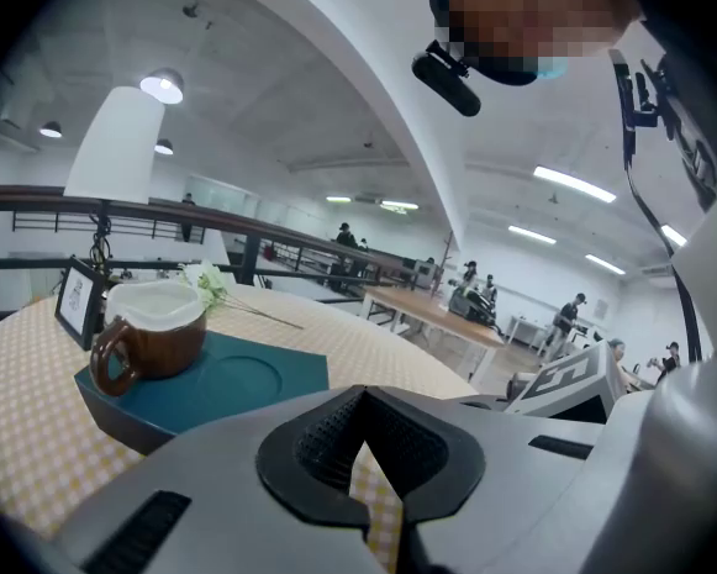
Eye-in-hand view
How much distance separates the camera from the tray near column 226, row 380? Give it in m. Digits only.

0.139

